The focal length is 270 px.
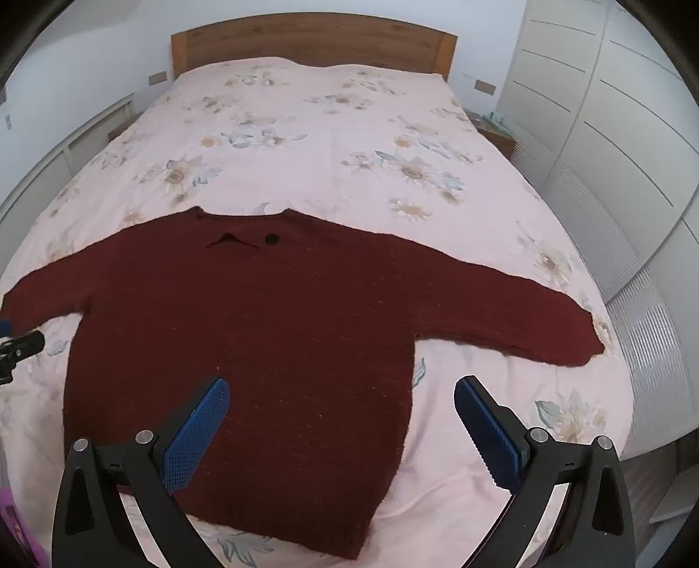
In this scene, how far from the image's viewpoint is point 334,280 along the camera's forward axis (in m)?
0.362

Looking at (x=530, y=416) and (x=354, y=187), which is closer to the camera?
(x=530, y=416)

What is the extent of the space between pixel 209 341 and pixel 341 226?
260mm

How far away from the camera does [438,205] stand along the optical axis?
1.661 ft

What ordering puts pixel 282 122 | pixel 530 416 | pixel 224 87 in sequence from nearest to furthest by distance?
pixel 530 416, pixel 282 122, pixel 224 87

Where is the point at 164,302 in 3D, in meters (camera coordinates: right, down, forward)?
(-0.251, 0.005, 0.318)

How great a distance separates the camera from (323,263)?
0.377 metres

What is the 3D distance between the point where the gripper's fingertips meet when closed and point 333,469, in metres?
0.175

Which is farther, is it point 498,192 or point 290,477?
point 498,192

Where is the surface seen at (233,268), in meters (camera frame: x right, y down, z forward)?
(-0.157, -0.042, 0.359)

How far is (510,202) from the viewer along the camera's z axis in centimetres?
57.9

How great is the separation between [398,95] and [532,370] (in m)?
1.234

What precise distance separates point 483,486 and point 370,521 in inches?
5.59

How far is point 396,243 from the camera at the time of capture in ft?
1.353

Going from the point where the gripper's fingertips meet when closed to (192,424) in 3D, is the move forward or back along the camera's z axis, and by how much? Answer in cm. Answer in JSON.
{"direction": "back", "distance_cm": 5.7}

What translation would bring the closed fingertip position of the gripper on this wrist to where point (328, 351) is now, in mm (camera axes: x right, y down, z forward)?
(-20, 24, 181)

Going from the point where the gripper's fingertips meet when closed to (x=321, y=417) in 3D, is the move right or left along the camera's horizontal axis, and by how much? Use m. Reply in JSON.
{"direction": "left", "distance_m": 0.025}

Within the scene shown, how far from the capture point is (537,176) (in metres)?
1.221

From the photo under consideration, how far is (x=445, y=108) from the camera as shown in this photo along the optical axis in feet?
3.286

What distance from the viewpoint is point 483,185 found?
0.604m

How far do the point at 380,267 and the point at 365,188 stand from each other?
219 millimetres

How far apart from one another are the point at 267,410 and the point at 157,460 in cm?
22.6

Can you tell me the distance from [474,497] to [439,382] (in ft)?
0.517

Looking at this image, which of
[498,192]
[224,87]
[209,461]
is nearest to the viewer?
[209,461]

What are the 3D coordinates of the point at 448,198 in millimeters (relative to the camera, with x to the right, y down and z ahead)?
(226, -220, 530)

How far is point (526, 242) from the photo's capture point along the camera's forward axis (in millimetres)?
487

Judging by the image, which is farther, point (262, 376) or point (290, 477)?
point (262, 376)
